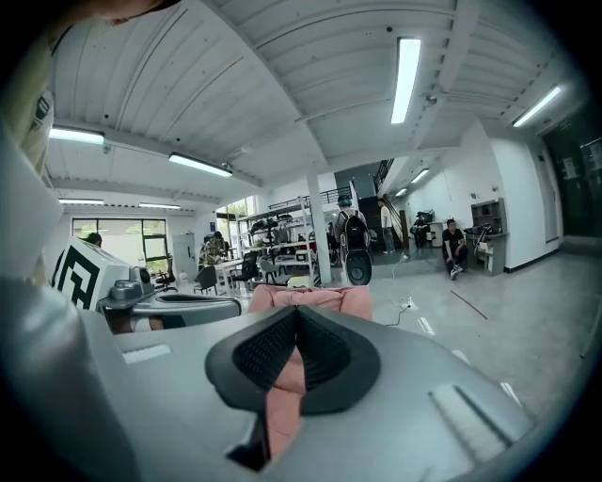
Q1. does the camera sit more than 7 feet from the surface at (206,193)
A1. yes

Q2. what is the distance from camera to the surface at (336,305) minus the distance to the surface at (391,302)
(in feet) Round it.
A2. Close to -4 feet.

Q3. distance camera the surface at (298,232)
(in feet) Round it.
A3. The depth is 10 feet.

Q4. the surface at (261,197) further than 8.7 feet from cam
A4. yes

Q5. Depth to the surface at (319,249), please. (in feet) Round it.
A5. 10 feet or so.

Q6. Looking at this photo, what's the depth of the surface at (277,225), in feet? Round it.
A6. Close to 10 feet.

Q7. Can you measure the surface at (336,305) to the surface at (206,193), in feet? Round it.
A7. roughly 15 feet

